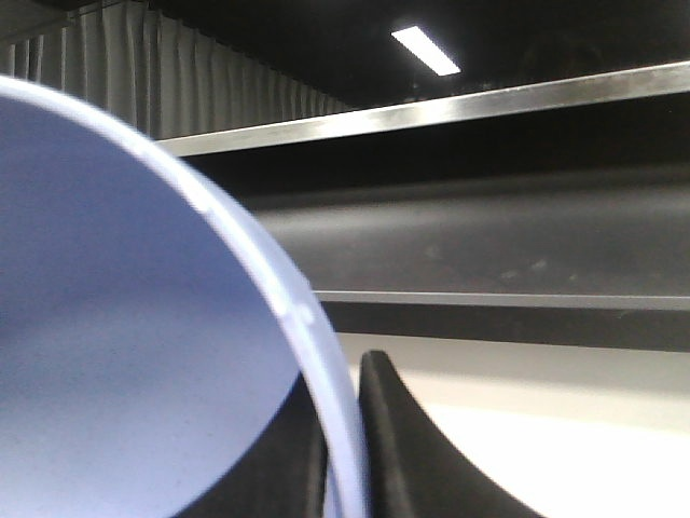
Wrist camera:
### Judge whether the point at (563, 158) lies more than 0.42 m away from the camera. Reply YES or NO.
NO

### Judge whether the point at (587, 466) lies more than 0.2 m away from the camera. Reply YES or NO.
YES

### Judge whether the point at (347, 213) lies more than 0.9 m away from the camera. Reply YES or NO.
NO

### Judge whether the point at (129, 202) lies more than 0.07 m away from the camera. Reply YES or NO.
YES

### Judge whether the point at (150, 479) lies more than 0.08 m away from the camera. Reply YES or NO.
YES

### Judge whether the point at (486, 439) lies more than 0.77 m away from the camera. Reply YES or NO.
NO

